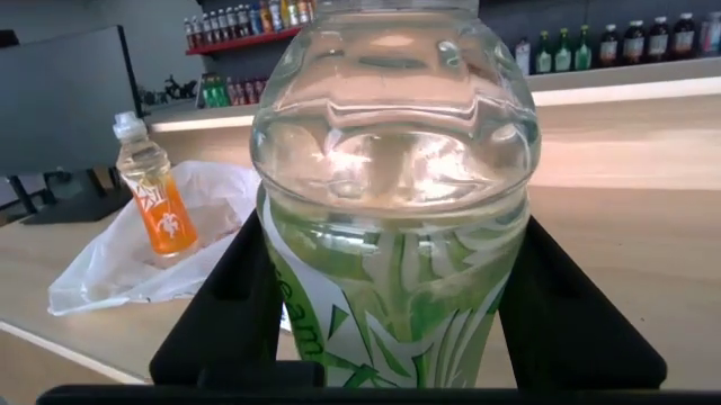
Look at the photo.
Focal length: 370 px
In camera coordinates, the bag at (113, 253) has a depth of 57.2 cm.
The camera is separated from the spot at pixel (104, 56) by 77.4 cm.
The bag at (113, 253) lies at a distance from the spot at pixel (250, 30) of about 205.3 cm.
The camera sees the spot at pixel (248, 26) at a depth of 224.8 cm.
